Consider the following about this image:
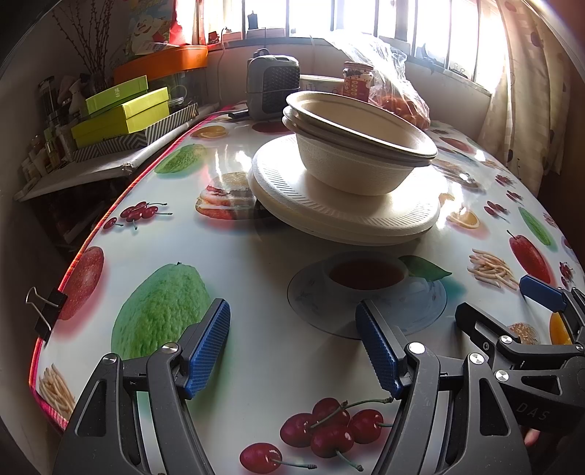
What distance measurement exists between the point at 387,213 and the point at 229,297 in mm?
130

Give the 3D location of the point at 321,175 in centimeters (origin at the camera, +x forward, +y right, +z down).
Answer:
(16.7, 2.4, -5.4)

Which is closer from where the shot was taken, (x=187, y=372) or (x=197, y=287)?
(x=187, y=372)

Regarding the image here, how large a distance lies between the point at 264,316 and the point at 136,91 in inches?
20.41

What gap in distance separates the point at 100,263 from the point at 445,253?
0.296 m

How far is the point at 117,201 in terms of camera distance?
209 mm

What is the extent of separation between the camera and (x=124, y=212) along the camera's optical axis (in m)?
0.189

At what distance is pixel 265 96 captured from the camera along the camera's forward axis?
0.350 meters

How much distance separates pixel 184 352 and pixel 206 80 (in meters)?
0.800

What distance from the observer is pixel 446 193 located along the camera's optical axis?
223 mm

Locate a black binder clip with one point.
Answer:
(46, 311)

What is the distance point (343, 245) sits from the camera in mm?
160

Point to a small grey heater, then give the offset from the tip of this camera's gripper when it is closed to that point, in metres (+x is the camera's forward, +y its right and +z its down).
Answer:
[272, 86], offset (0.210, -0.033, -0.329)

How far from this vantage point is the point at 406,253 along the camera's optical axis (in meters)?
0.155

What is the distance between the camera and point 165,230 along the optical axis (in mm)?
171

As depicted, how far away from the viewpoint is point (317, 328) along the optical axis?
4.62 inches

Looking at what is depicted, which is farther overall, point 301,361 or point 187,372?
point 301,361

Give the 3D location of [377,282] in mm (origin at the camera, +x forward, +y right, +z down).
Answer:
(137, 57, 25)

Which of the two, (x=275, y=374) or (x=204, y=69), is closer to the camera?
(x=275, y=374)

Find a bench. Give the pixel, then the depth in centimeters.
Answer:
(278,263), 14.9 centimeters
